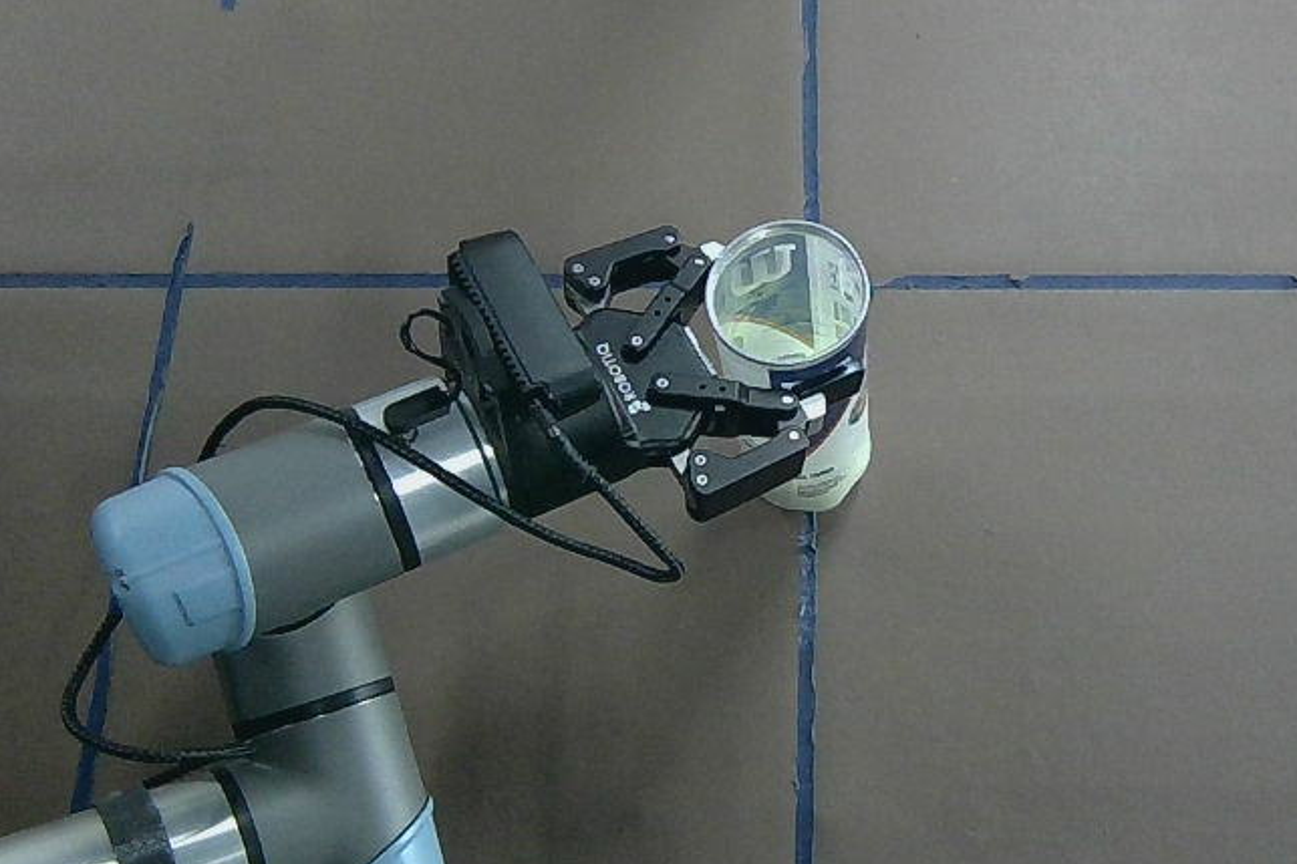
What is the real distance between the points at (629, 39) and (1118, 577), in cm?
48.9
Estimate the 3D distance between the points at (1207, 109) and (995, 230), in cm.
17.3
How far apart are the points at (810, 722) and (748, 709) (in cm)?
3.6
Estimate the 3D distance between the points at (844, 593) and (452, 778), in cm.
24.4
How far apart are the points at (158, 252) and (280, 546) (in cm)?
43.4
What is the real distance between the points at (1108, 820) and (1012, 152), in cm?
43.2
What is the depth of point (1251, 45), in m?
0.970
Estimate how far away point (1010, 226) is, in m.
0.910
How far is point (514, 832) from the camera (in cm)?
77.9
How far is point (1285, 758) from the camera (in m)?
0.792
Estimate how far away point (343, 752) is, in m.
0.648
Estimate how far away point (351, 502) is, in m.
0.569
